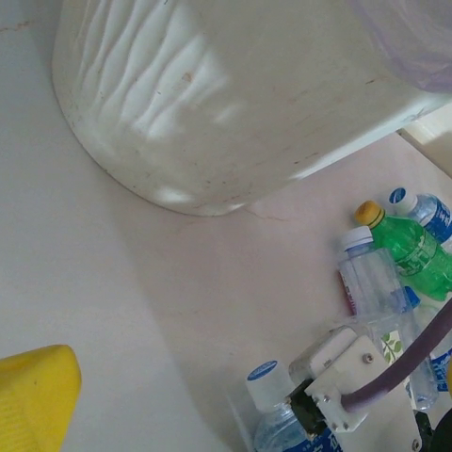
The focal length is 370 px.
How big is the gap between the gripper tips and the green bottle near 428,268? Use a full sentence.
Answer: From the end effector fingertips to the green bottle near 428,268 it is 15.5 inches.
